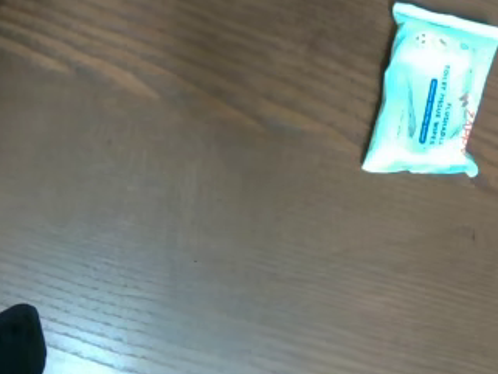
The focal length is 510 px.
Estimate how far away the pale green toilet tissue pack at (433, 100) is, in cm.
38.6
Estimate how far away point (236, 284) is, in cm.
35.3
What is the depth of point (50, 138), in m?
0.333
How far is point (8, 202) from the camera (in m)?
0.324
